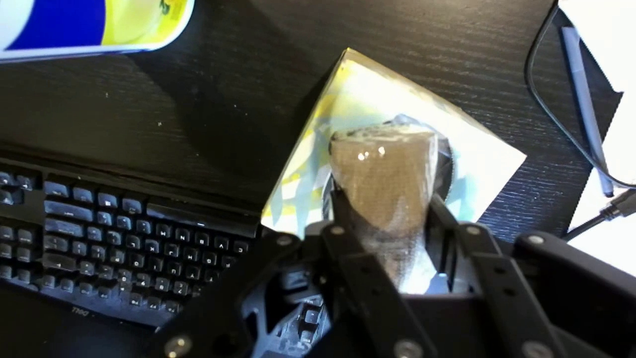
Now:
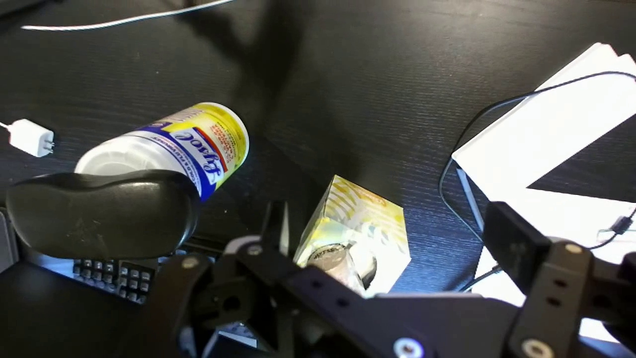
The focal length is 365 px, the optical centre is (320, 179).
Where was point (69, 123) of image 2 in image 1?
out of view
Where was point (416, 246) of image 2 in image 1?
hidden
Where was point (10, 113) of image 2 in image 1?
out of view
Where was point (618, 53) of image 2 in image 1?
out of view
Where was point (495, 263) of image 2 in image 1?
[605, 205]
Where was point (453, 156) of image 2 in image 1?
[561, 2]
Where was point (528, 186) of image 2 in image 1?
out of view
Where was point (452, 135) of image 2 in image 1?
out of view
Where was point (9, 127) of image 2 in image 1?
out of view
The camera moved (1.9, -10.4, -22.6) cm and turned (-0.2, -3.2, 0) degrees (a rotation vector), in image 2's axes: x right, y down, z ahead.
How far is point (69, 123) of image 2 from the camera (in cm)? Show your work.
Same point in image 1: out of view, so can't triangulate
Depth ≈ 55.9 cm
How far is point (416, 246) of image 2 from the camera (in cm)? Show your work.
Same point in image 1: hidden, so can't triangulate
Depth ≈ 55.5 cm
